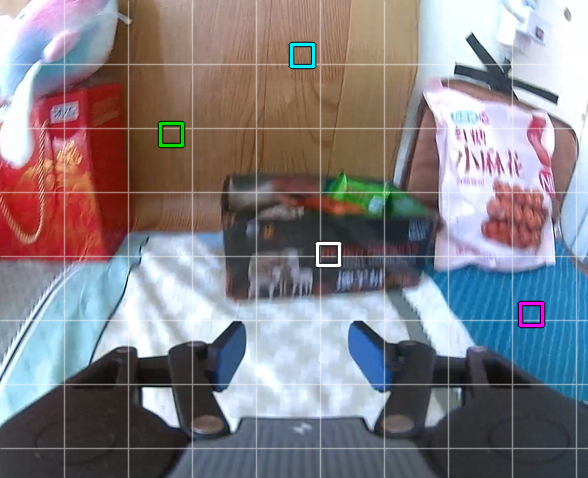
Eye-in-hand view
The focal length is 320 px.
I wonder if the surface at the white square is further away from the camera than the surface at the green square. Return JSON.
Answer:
{"value": false}
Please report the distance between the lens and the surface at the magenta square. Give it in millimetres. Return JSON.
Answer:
{"value_mm": 270}
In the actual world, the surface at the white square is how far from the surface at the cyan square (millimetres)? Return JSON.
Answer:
{"value_mm": 224}
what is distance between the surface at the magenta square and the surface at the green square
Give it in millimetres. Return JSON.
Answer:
{"value_mm": 465}
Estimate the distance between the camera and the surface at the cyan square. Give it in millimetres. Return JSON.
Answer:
{"value_mm": 319}
